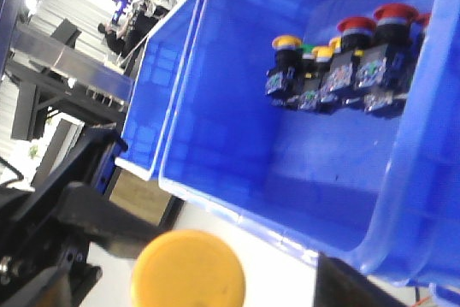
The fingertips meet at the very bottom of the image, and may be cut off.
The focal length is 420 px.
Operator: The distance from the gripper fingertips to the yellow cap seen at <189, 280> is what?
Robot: 0.9 inches.
